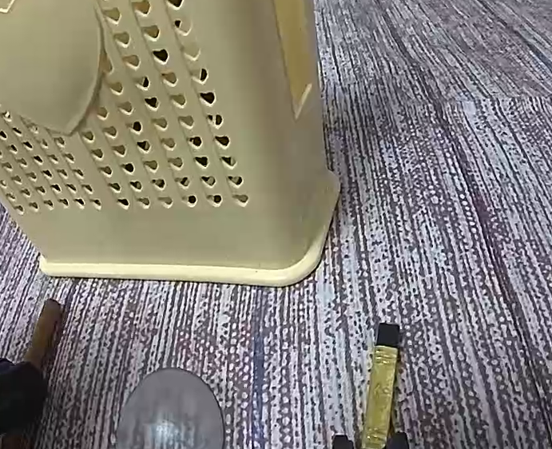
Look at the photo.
1. the camera and the point at (332, 308) less than 0.08 m apart? (yes/no)
no
2. Can you tell how far the point at (225, 215) is from the camera? Answer in meters. Use a full sentence.
From where the picture was taken, the point at (225, 215) is about 0.15 m away.
3. Looking at this photo, what's the depth of the point at (433, 25)? Answer in meters. Use a full sentence.
From the lens, the point at (433, 25) is about 0.32 m away.
4. Can you see whether the point at (516, 140) or the point at (279, 252) is farther from the camera? Use a full sentence.
Of the two, the point at (516, 140) and the point at (279, 252), the farther is the point at (516, 140).
5. Kindly provide the distance between the point at (151, 81) and the point at (332, 308). Answer in meters. Use a full sentence.
The point at (332, 308) lies at a distance from the point at (151, 81) of about 0.09 m.
6. Could you estimate how far the point at (151, 81) is from the camera? Answer in meters. Use a full sentence.
Looking through the camera, the point at (151, 81) is about 0.12 m away.
